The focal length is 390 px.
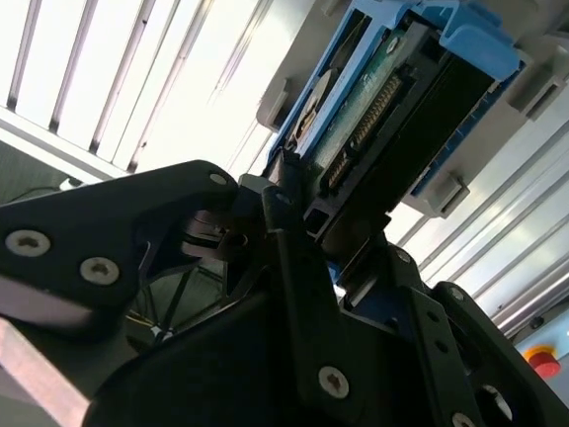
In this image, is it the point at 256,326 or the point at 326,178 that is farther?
the point at 326,178

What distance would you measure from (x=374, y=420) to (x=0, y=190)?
1.707m

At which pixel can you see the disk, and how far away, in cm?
(396, 110), 11.0 cm

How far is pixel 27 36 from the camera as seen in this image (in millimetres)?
339

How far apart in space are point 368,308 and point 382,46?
0.291ft

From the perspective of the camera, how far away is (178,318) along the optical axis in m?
1.474

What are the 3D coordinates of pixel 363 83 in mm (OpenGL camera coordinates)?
(28, 46, -138)

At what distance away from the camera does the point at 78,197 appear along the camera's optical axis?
8.2 cm

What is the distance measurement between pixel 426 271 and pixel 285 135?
0.954 feet

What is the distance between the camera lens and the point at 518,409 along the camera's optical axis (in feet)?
0.295

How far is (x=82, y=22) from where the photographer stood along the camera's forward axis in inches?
12.98

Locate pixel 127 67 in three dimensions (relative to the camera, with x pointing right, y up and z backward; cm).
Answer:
(-13.7, 12.8, -34.7)

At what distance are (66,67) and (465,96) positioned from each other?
0.358 metres

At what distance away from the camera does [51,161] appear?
1.306 feet

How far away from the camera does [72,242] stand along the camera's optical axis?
0.234ft

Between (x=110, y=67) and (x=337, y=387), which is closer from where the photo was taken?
(x=337, y=387)

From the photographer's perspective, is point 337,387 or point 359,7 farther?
point 359,7

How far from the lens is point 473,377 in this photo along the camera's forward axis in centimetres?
10.0
